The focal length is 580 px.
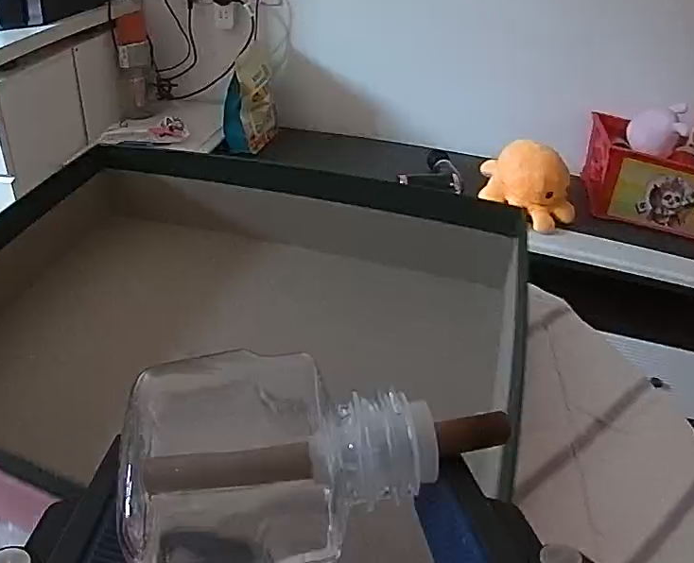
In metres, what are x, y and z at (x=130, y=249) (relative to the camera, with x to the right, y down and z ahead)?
(-0.135, -0.021, 0.349)

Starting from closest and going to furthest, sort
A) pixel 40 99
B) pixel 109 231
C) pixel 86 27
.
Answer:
1. pixel 109 231
2. pixel 40 99
3. pixel 86 27

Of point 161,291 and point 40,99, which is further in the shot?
point 40,99

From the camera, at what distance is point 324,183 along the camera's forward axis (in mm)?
334

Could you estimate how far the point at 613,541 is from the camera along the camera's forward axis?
0.671 ft

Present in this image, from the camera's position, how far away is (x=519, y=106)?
4.002 feet

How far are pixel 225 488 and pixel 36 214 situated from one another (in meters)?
0.280

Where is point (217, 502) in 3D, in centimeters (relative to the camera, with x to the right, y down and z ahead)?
(-2.2, 3.9, 9.6)

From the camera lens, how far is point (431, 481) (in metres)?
0.097

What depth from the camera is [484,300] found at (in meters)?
0.329

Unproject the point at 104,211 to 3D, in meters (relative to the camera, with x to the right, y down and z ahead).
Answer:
(-0.164, -0.049, 0.370)

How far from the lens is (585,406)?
0.874ft

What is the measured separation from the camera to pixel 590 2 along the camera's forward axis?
1056mm

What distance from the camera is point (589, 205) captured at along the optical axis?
1.131 metres

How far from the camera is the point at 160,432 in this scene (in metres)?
0.104

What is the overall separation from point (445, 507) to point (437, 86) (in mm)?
1256

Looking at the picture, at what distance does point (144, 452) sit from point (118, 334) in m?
0.203

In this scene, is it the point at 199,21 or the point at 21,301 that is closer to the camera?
the point at 21,301

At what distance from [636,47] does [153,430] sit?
1300 mm

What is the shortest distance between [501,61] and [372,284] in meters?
1.023

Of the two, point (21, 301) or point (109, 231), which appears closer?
point (21, 301)

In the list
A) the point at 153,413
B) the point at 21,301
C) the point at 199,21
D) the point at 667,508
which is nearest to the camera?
the point at 153,413

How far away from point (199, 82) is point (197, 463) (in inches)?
54.16
